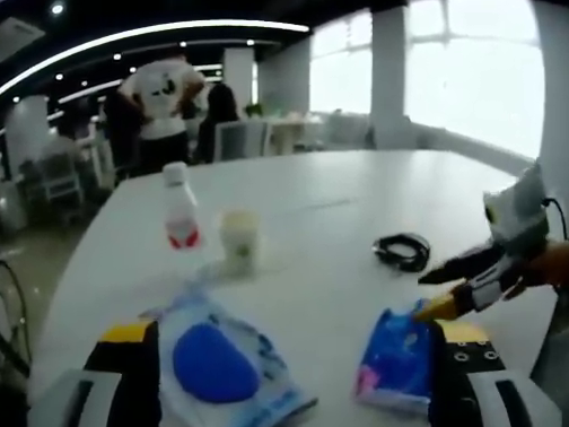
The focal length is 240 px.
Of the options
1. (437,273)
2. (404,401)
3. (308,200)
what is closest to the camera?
(404,401)

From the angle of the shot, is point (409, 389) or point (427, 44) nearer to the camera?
point (409, 389)

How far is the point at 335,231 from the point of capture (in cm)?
47.3

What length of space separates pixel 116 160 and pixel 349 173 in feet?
8.015

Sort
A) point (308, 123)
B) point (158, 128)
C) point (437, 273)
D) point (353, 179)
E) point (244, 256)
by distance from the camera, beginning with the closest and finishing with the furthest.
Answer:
point (437, 273), point (244, 256), point (353, 179), point (158, 128), point (308, 123)

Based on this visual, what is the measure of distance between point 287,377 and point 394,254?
26.5 centimetres

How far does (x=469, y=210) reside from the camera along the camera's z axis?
0.569 meters

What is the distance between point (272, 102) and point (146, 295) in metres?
6.041

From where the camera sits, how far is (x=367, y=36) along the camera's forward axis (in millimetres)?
2617

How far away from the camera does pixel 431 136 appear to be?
2189 millimetres

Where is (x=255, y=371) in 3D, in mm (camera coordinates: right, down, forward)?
(-30, 155, 199)

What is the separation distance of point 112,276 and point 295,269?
1.053 feet

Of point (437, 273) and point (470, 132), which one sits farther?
point (470, 132)

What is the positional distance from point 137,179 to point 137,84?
1027 mm

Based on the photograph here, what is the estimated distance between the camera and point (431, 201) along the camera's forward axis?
0.624 metres

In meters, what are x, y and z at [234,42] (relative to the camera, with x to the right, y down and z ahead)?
(-1.145, -3.825, 4.284)

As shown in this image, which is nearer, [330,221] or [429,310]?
[429,310]

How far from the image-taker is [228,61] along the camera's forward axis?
184.12 inches

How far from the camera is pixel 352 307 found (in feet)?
0.949

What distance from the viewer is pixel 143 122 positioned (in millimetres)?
1504

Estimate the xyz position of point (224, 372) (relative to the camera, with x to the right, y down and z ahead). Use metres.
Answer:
(-0.060, 0.154, 0.192)

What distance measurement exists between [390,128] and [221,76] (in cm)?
489.9

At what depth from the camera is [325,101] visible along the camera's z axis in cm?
388.8
